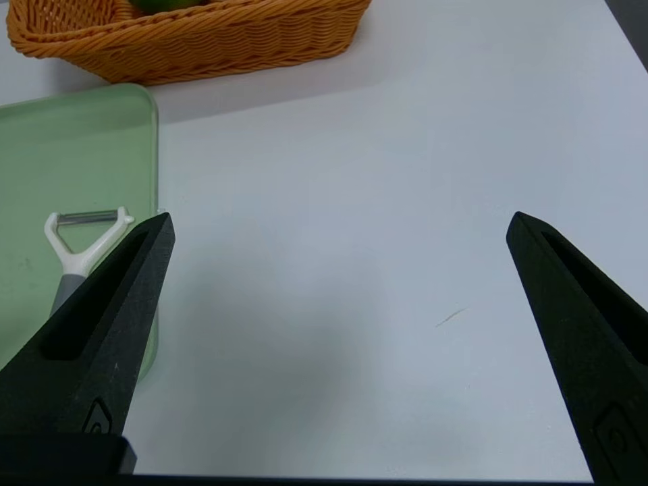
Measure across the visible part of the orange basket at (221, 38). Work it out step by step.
Actual size ≈ 26.2 cm
Edges: (11, 42), (351, 42)
Size in the image = 351 − 11 = 340 px
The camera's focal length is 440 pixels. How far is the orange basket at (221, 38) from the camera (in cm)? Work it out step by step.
Depth = focal length × actual size ÷ size in the image = 440 × 26.2 ÷ 340 = 33.9 cm
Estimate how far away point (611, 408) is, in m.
0.075
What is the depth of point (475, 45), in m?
0.378
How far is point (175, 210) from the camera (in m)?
0.345
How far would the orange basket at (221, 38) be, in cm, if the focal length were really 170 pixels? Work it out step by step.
Depth = focal length × actual size ÷ size in the image = 170 × 26.2 ÷ 340 = 13.1 cm
